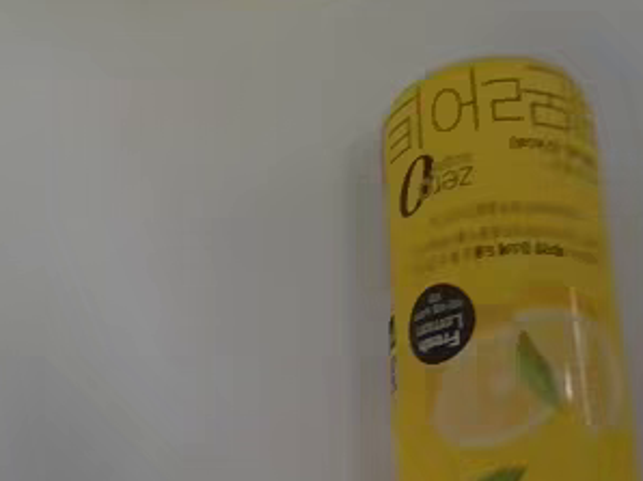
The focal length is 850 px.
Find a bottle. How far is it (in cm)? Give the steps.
Position in the image: (505, 397)
Edges: (395, 471), (635, 460)
Size in the image = √((635 - 395)² + (471 - 460)²) = 240 px
Actual size ≈ 5.9 cm
Distance = focal length · actual size / size in the image = 850 · 5.9 / 240 = 20.9 cm
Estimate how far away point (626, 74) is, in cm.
29.6
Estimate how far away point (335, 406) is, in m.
0.270
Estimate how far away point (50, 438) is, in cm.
28.0
